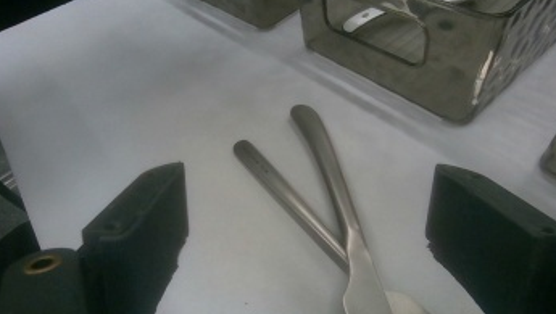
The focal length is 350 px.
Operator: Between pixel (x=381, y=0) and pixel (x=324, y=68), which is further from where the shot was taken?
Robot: Pixel (x=324, y=68).
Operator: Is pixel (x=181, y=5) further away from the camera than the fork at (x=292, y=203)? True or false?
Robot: True.
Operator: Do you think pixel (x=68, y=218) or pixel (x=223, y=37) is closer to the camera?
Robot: Pixel (x=68, y=218).
